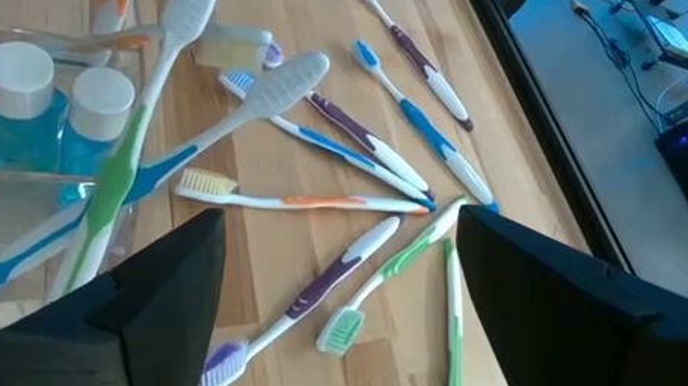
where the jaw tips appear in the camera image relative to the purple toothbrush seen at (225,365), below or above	above
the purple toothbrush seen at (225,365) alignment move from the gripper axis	4.9 cm left, 13.2 cm down
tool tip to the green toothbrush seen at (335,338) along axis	11.8 cm
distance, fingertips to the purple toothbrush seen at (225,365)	16.6 cm
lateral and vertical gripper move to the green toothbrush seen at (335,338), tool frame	0.7 cm right, 14.2 cm down
